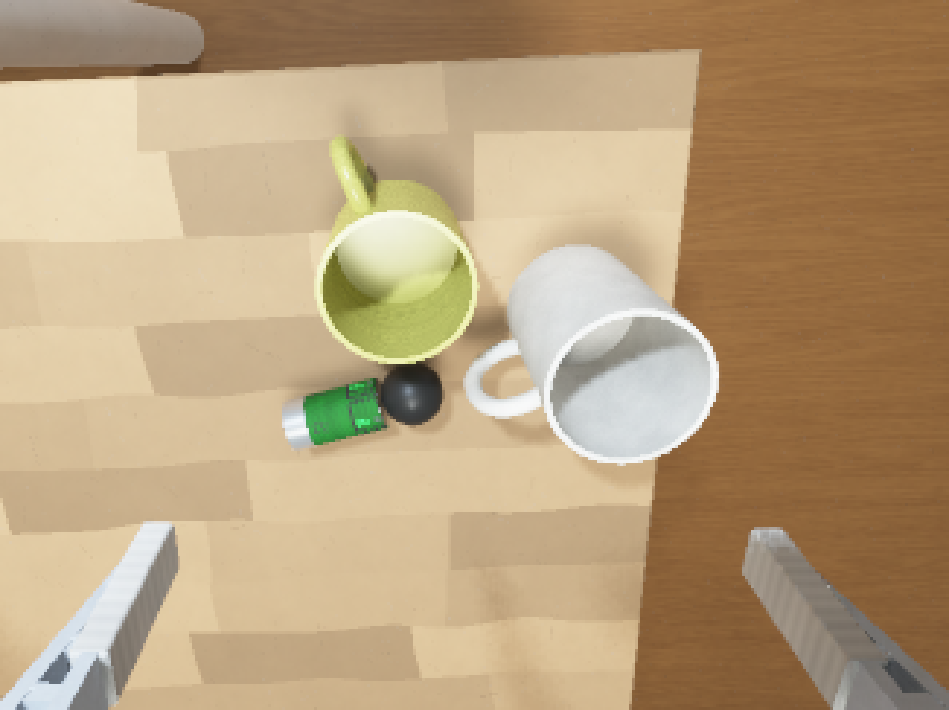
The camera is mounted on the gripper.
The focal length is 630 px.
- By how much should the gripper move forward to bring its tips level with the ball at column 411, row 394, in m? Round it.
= 0.24
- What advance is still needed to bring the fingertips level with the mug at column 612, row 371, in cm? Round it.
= 26
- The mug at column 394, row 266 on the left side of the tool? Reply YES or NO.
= YES
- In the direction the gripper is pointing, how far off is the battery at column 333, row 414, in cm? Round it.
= 25
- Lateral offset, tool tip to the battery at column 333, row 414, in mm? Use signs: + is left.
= +55
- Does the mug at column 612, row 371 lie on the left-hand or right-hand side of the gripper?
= right
